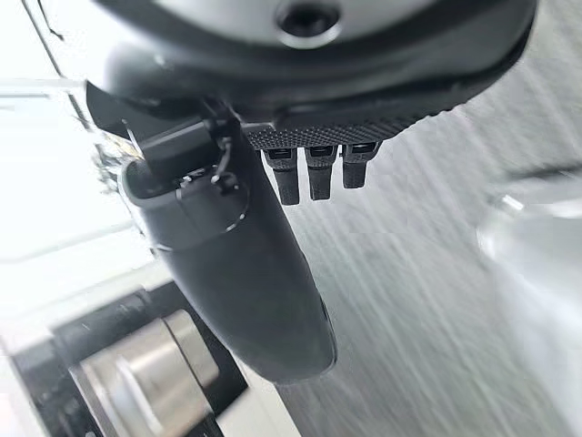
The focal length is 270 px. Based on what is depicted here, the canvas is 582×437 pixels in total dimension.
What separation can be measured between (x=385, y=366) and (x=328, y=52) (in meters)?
1.059

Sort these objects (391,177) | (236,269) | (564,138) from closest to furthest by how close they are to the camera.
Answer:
(236,269), (564,138), (391,177)

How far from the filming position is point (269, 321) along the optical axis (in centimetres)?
7.6

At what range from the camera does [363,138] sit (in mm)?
82

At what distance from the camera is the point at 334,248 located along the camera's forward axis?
0.937 metres

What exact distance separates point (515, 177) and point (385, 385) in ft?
2.521

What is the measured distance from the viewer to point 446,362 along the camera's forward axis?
77.6 centimetres

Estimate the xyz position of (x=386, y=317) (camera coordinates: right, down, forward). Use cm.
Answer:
(30.8, 28.7, 87.0)

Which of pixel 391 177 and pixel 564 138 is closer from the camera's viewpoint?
pixel 564 138

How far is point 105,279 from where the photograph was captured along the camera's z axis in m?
1.115

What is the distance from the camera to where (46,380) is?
2.887 ft

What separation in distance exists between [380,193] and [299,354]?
73.8 centimetres

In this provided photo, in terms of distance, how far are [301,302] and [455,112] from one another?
0.676m

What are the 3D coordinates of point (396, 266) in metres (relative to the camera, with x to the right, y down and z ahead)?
(0.313, 0.114, 0.801)

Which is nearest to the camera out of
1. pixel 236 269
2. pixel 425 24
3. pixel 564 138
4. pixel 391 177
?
pixel 425 24

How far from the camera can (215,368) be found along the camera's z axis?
2.988 ft

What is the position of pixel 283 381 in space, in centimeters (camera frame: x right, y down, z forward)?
(-0.2, 5.5, 9.6)

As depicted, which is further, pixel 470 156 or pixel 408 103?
pixel 470 156

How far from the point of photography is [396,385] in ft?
2.997

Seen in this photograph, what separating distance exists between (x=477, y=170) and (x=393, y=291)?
40.8cm

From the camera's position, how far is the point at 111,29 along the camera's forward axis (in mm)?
40

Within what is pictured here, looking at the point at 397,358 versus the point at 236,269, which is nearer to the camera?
the point at 236,269
